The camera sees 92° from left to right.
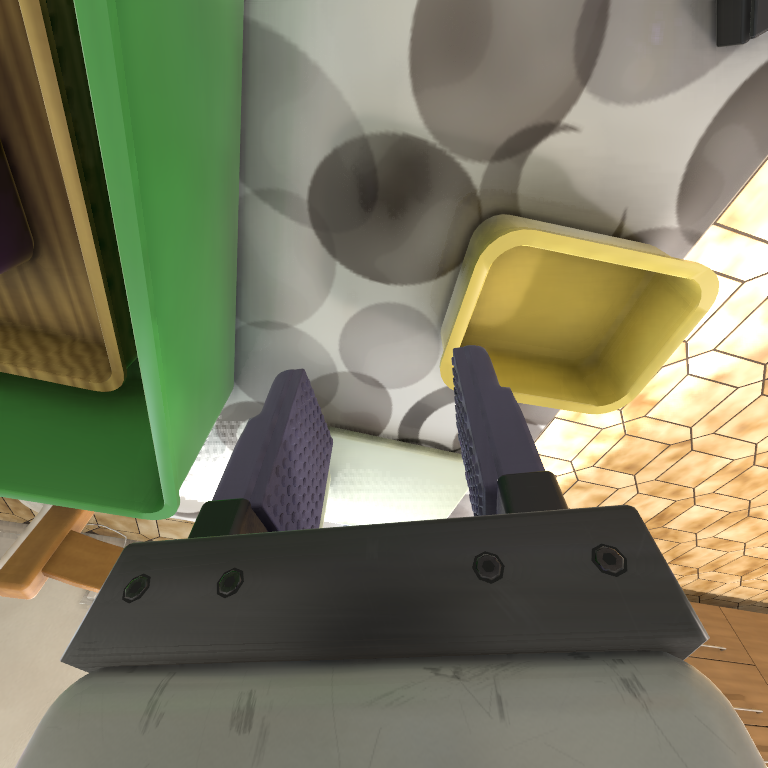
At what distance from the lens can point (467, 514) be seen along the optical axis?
47.6 centimetres

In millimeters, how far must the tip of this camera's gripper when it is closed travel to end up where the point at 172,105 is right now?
141

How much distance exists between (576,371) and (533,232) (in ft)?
0.512

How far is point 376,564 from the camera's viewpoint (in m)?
0.060

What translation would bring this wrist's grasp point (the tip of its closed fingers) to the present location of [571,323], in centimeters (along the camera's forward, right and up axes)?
(15.9, 14.8, 5.4)

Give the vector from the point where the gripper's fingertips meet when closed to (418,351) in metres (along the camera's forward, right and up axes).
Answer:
(0.185, 0.029, 0.034)

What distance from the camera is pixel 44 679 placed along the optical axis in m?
1.611

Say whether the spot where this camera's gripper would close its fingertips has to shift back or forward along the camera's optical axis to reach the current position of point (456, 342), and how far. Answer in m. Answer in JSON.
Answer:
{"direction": "forward", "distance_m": 0.113}

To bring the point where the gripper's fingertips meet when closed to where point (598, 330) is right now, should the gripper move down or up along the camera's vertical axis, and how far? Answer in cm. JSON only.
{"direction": "up", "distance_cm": 4.9}

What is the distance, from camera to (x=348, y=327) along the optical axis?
30.3 centimetres

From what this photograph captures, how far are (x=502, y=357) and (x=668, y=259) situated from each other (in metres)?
0.127

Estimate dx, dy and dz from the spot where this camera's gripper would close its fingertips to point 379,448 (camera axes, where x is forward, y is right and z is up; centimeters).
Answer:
(24.8, -0.6, -6.1)

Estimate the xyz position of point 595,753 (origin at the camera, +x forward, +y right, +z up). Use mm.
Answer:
(40, 23, -40)

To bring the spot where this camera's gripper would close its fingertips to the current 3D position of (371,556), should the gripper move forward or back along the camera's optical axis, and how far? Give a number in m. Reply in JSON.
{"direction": "back", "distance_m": 0.070}

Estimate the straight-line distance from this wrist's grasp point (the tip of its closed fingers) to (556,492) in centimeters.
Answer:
7.1

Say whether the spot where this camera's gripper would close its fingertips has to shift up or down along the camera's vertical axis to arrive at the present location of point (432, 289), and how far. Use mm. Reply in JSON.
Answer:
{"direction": "up", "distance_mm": 78}

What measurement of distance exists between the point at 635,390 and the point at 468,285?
0.155 meters

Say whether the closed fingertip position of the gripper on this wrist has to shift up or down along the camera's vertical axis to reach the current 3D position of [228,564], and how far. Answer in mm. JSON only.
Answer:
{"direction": "down", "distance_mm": 26}

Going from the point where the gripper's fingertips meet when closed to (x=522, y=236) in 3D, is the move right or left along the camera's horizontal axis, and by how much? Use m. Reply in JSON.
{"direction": "right", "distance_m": 0.075}

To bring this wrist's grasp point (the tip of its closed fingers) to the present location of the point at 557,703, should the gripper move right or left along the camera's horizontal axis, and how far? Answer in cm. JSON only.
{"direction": "right", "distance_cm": 2.0}
